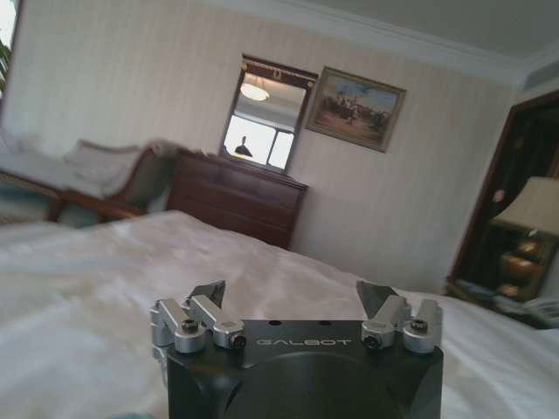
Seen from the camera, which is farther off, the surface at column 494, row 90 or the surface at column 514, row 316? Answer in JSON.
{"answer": "surface at column 494, row 90"}
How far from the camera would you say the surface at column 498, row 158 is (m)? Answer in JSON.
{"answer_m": 3.05}
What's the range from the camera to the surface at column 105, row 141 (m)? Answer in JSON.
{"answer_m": 3.49}
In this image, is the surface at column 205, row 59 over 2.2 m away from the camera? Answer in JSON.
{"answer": true}
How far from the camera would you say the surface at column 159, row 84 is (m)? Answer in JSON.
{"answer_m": 3.40}
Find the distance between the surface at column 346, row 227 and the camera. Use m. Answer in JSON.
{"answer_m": 3.37}
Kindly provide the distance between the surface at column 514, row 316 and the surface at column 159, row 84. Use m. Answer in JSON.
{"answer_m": 3.40}
